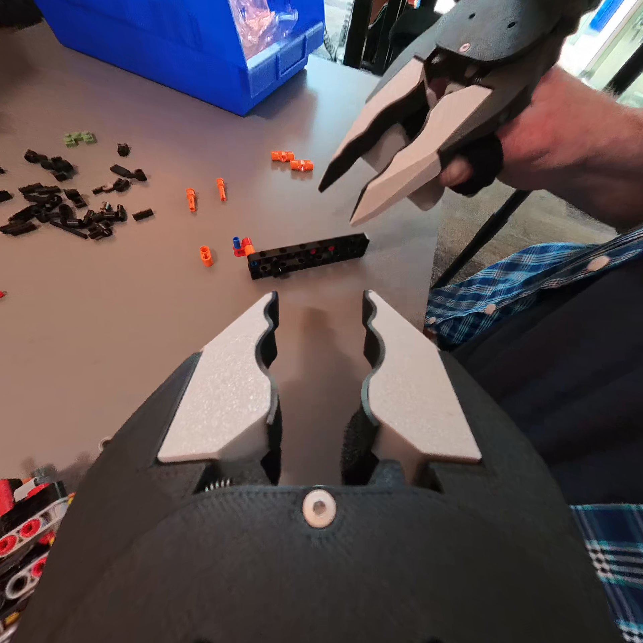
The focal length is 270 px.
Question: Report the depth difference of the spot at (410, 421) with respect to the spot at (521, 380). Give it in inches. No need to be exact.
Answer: -4 inches

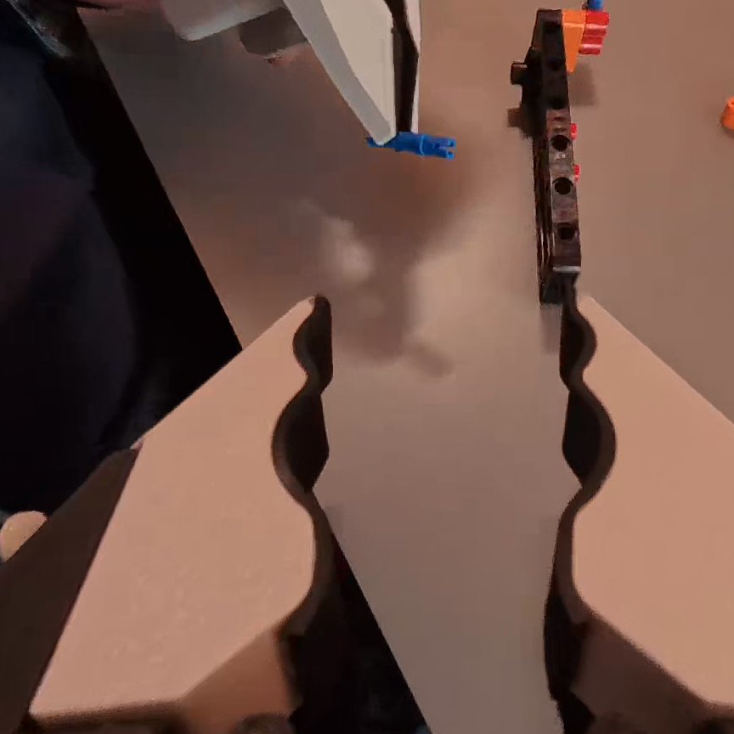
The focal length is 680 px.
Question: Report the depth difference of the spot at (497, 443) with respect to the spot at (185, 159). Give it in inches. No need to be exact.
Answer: -2 inches

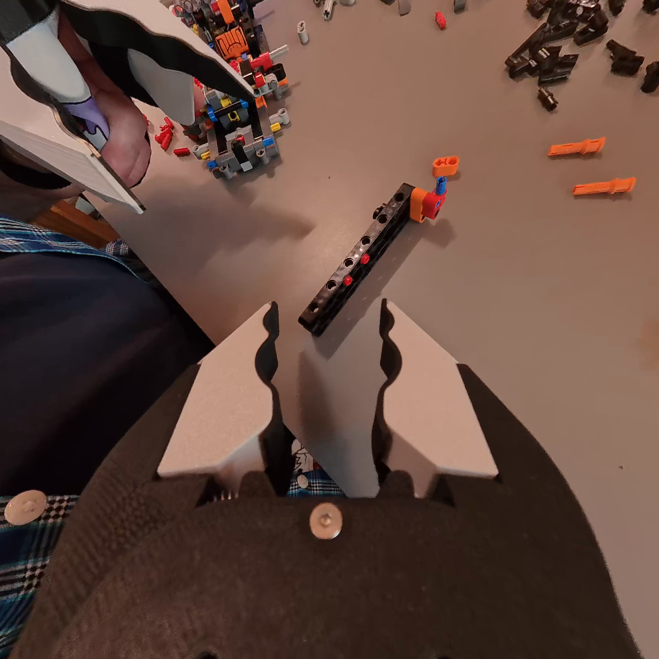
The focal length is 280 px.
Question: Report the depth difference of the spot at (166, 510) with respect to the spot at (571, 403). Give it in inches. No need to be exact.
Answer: -3 inches

